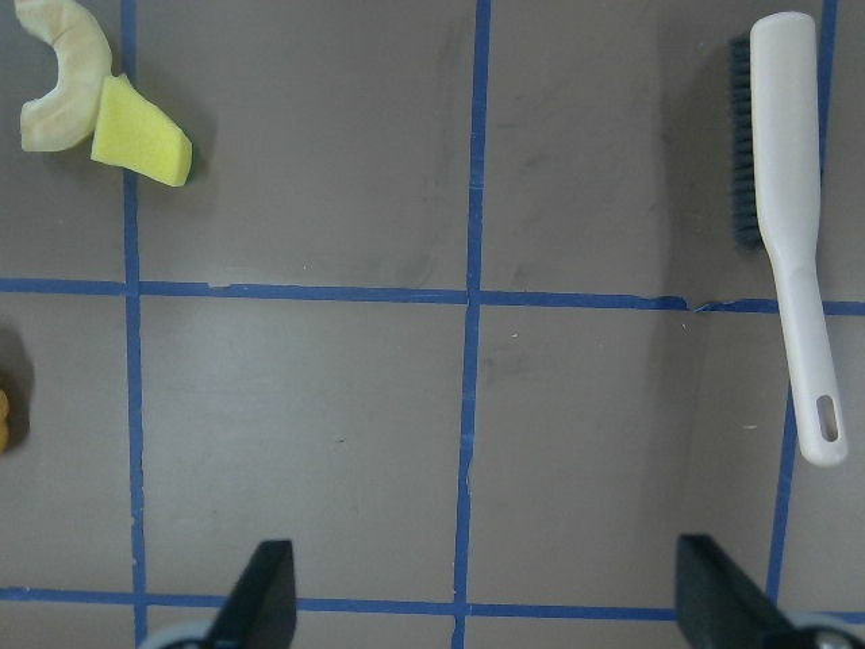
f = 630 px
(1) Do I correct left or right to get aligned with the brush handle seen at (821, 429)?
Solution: Right.
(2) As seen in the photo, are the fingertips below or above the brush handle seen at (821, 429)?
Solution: In the photo, the fingertips are below the brush handle seen at (821, 429).
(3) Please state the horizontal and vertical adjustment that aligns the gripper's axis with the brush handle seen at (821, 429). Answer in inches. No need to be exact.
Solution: Aligning the claw with the brush handle seen at (821, 429) in the end effector's frame takes 9 in right and 1 in down.
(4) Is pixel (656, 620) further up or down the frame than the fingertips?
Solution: In the frame, pixel (656, 620) appears further down.
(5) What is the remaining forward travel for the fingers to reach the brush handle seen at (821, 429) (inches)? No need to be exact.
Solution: The brush handle seen at (821, 429) is 8 in ahead.
